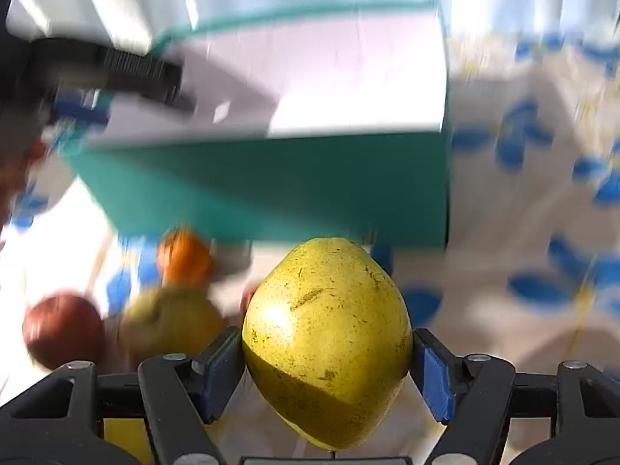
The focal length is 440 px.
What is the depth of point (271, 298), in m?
0.116
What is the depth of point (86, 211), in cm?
40.8
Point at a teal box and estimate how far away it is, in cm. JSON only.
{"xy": [298, 81], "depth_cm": 43.9}
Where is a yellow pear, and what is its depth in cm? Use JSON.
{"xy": [325, 330], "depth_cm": 10.7}
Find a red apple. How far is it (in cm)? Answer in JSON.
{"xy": [63, 328], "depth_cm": 25.1}
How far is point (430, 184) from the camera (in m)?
0.244
